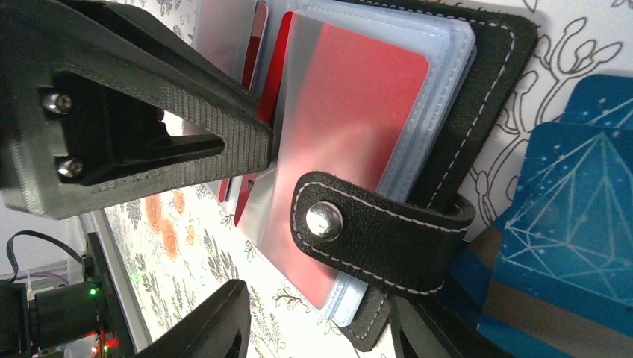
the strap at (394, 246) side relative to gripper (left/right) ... Right.
